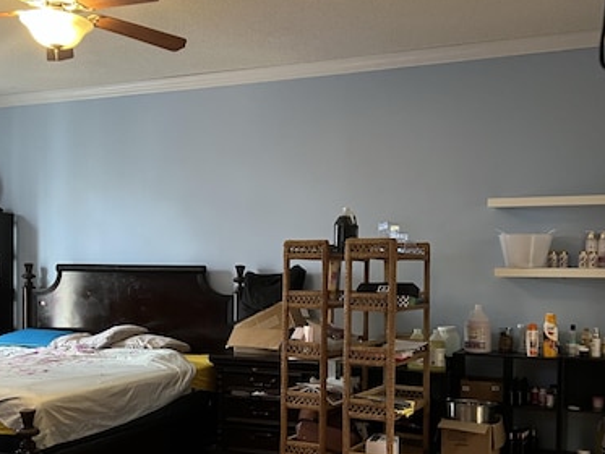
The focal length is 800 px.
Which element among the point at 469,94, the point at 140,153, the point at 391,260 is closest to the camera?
the point at 391,260

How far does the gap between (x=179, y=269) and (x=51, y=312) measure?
1.19 metres

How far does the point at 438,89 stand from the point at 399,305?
1.54 metres

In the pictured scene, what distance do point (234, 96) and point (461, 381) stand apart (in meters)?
2.43

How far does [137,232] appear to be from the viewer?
5729mm

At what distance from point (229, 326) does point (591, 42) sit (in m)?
2.75

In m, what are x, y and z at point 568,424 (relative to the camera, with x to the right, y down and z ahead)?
(1.49, 1.10, 4.45)

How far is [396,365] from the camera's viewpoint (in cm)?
388

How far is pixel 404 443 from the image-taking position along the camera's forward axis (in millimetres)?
4425

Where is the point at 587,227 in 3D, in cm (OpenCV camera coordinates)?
(158, 1, 450)

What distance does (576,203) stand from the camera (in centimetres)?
437

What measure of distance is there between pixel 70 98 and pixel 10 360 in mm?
2250

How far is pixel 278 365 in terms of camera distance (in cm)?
453

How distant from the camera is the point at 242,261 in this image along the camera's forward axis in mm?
5372

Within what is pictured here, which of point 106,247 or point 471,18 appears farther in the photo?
point 106,247

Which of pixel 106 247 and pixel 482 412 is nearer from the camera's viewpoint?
pixel 482 412

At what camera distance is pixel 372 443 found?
384 centimetres

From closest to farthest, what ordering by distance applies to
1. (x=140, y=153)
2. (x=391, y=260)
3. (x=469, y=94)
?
1. (x=391, y=260)
2. (x=469, y=94)
3. (x=140, y=153)

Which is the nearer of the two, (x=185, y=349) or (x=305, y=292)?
(x=305, y=292)

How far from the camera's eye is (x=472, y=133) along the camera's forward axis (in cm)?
480

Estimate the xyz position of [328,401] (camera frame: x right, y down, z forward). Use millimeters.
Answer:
(133, 893, 4031)

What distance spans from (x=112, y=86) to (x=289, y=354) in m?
2.68

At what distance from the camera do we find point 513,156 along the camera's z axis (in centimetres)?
471
